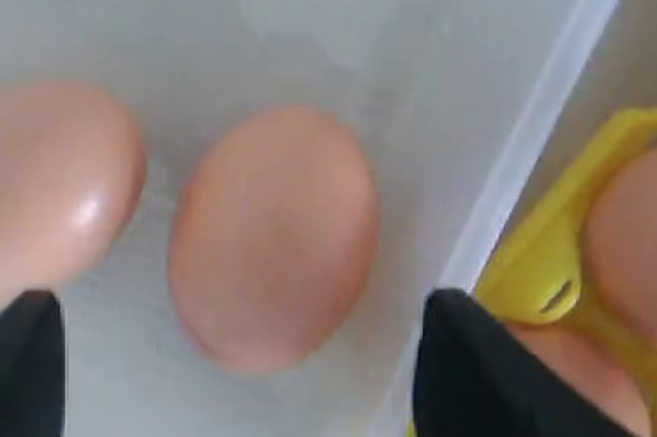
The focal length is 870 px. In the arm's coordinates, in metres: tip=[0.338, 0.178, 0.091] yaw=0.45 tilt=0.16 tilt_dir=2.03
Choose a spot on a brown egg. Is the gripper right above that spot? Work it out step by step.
Brown egg: pixel (273, 244)
Spot straight below the gripper: (242, 242)
Error right in the image ≈ 0.006 m
Error up in the image ≈ 0.001 m
Image right, in the arm's axes = (cos(yaw), sin(yaw)) = (cos(0.45), sin(0.45)) = (0.900, 0.435)
Image up, in the arm's axes = (-sin(yaw), cos(yaw)) = (-0.435, 0.900)
Move = error right × image right + error up × image up = 0.006 × (0.900, 0.435) + 0.001 × (-0.435, 0.900) = (0.005, 0.004) m
Target = tip + move = (0.338, 0.178) + (0.005, 0.004) = (0.343, 0.182) m
Length of the move = √(0.005² + 0.004²) = 0.006 m
Lined up (within 0.02 m)? 0.006 < 0.02, so yes
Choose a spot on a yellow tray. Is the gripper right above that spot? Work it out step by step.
Yellow tray: pixel (531, 284)
Spot straight below the gripper: (242, 242)
Error right in the image ≈ 0.056 m
Error up in the image ≈ -0.007 m
Image right, in the arm's axes = (cos(yaw), sin(yaw)) = (cos(0.45), sin(0.45)) = (0.900, 0.435)
Image up, in the arm's axes = (-sin(yaw), cos(yaw)) = (-0.435, 0.900)
Move = error right × image right + error up × image up = 0.056 × (0.900, 0.435) + (-0.007) × (-0.435, 0.900) = (0.053, 0.018) m
Target = tip + move = (0.338, 0.178) + (0.053, 0.018) = (0.391, 0.196) m
Length of the move = √(0.053² + 0.018²) = 0.056 m
Lined up (within 0.02 m)? 0.056 ≥ 0.02, so no
